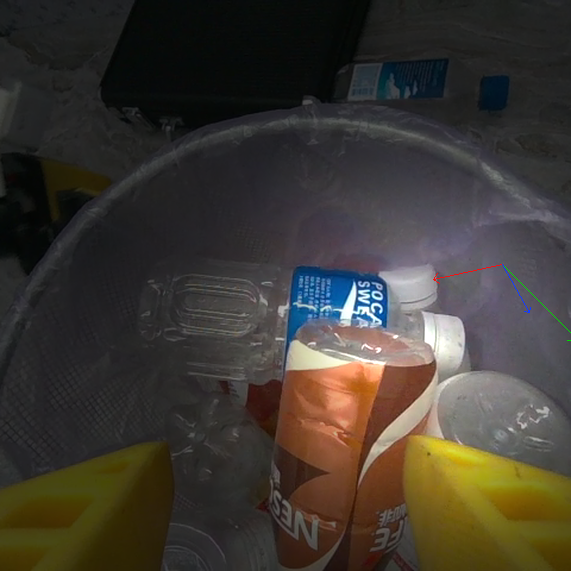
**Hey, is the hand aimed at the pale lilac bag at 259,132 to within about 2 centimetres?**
no

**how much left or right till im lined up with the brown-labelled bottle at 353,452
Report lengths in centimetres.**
right 2.4 centimetres

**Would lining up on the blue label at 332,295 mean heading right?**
yes

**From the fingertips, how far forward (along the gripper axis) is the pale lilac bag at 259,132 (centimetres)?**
approx. 12.9 centimetres

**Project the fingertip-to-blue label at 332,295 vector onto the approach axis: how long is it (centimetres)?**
approx. 13.1 centimetres

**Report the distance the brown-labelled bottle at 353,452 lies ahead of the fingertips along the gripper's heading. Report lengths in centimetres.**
approx. 5.2 centimetres

